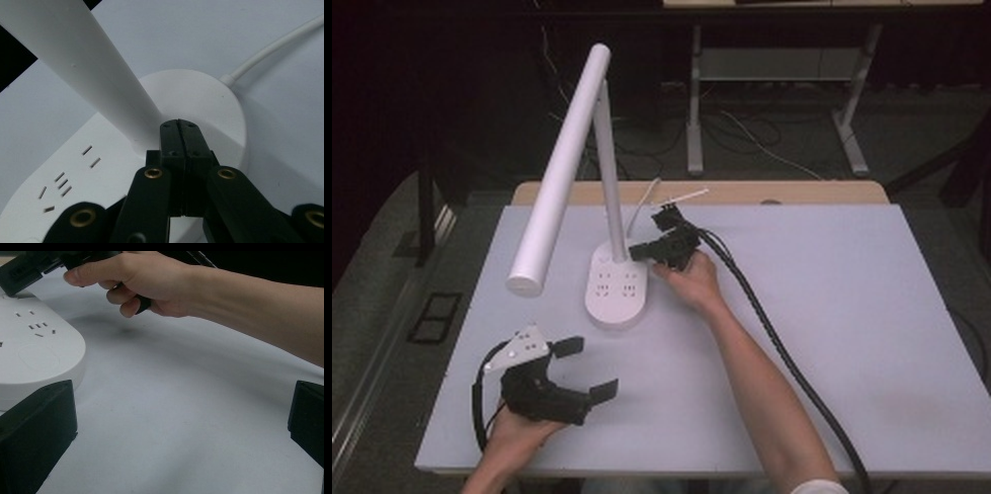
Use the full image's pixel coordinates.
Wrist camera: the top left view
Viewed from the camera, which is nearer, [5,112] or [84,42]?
[84,42]

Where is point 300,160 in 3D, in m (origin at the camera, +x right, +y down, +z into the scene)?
(0.075, 0.021, 0.122)

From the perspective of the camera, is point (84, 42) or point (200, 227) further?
point (200, 227)

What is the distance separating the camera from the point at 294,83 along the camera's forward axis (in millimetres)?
146

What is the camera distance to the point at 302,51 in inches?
6.12

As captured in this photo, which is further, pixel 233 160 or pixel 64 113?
pixel 64 113

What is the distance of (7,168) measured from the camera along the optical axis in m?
0.212

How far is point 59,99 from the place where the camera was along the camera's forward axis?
0.237 metres

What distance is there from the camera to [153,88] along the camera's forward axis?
0.147 metres

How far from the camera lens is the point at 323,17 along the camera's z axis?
0.515 feet

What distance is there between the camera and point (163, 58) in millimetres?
207

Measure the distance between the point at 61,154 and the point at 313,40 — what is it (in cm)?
19.3

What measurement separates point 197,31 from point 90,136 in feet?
0.455

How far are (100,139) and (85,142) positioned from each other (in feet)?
0.040

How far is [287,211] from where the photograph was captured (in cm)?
11.2

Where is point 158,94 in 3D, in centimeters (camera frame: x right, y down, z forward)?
(-0.2, -1.7, 14.3)

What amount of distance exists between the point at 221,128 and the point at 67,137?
14.7 cm
